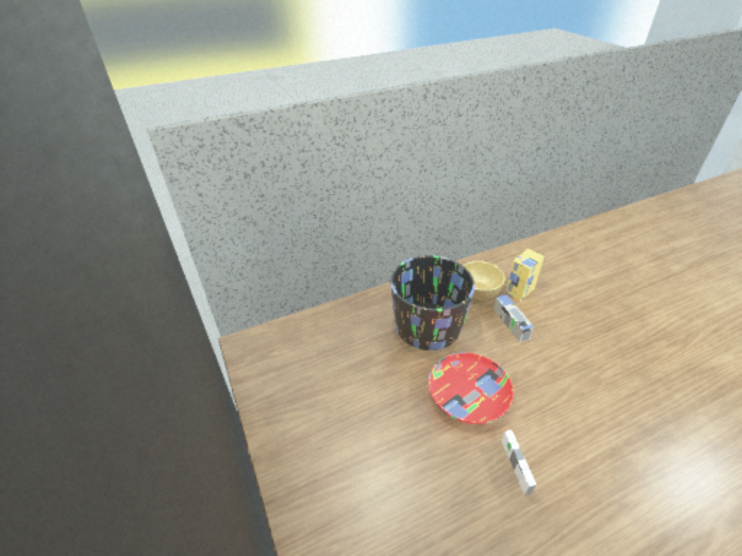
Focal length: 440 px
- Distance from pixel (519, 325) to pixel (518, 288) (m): 0.103 m
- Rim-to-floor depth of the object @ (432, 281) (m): 0.104 m
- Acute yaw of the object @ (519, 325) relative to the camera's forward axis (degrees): 18°
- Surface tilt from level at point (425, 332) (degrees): 84°
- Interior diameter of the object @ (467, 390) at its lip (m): 0.126 m
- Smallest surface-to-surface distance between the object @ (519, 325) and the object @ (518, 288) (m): 0.036 m
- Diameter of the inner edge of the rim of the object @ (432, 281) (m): 0.132 m
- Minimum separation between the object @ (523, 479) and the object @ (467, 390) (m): 0.024 m
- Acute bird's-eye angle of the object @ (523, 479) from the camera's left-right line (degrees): 80°
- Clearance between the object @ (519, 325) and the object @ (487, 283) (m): 0.010 m
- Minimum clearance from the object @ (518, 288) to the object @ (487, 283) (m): 0.009 m
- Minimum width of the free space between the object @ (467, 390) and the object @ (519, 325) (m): 0.085 m
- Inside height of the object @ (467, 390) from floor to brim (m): 0.017 m
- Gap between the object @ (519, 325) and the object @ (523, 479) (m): 0.195 m
